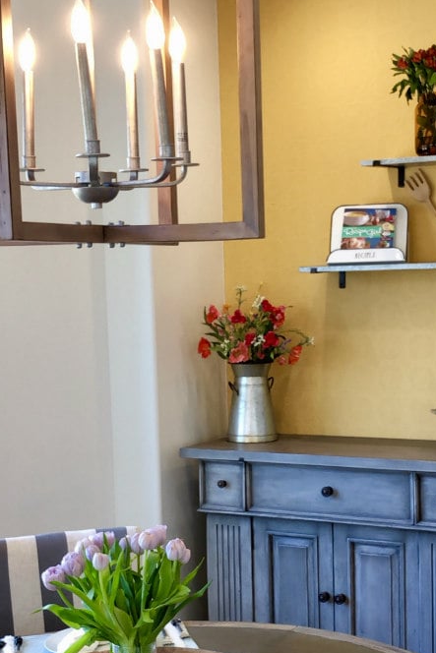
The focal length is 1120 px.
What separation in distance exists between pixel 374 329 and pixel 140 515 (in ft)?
3.63

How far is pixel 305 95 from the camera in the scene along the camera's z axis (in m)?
4.24

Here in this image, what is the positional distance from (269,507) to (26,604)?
129cm

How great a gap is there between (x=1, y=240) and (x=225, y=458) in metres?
2.34

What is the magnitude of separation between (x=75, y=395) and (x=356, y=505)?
1.10 metres

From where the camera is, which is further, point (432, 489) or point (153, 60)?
point (432, 489)

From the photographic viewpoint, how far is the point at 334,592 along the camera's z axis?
12.3 ft

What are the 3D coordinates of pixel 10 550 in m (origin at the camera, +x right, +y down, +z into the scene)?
(-0.51, 0.55, 2.75)

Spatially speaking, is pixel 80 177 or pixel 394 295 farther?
pixel 394 295

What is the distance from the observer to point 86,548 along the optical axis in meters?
1.92

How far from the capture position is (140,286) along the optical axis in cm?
404

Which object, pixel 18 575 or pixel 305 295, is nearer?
pixel 18 575

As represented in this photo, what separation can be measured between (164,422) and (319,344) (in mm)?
676

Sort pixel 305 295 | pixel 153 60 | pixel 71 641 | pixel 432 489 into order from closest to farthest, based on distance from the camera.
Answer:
pixel 153 60 < pixel 71 641 < pixel 432 489 < pixel 305 295

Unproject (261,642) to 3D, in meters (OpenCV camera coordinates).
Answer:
(0.09, 0.69, 2.39)

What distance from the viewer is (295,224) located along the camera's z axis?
4.28 meters

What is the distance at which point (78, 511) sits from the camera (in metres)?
4.06

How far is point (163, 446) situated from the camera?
13.2ft

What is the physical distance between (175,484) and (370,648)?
1.82m

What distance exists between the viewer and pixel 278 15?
429 centimetres

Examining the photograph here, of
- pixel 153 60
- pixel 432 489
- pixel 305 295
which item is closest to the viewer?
pixel 153 60

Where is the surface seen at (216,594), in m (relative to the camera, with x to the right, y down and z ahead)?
(-0.01, 0.97, 3.98)

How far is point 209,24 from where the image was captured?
437 centimetres
